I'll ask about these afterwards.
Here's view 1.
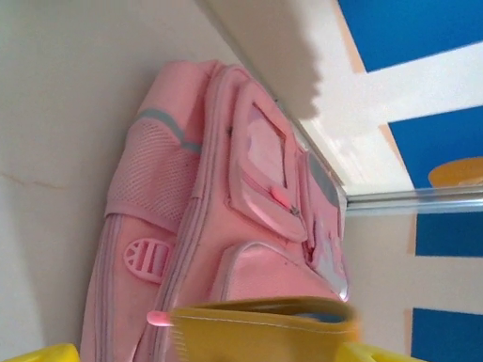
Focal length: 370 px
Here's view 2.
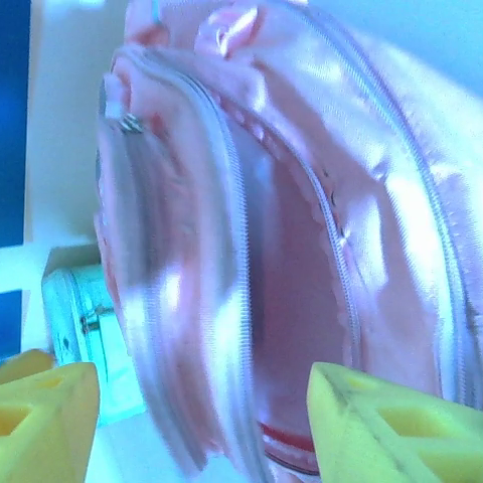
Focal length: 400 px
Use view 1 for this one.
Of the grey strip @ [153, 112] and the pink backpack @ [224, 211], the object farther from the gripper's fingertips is the grey strip.
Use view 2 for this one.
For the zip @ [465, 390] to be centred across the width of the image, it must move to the left.
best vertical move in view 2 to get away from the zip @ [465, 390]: up
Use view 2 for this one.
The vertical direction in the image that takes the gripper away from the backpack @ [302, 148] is down.
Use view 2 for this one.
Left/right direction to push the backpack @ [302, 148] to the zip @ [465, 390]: right.
